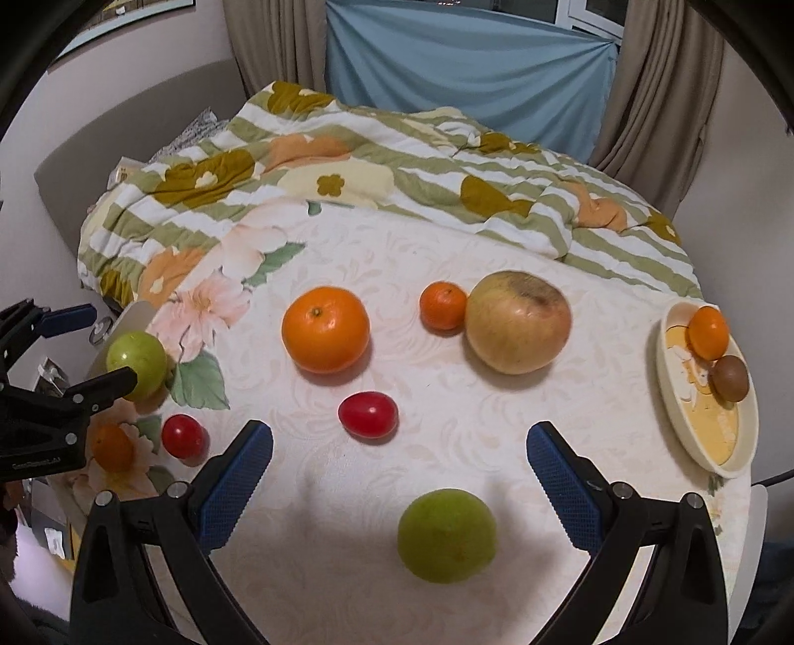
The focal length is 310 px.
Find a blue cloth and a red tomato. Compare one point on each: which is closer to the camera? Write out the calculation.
Blue cloth: at (547, 97), depth ≈ 90.9 cm
Red tomato: at (367, 415), depth ≈ 16.7 cm
Depths: 16.7 < 90.9
Closer to the camera: red tomato
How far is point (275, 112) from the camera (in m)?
0.760
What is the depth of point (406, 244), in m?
0.282
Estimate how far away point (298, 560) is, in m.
0.138
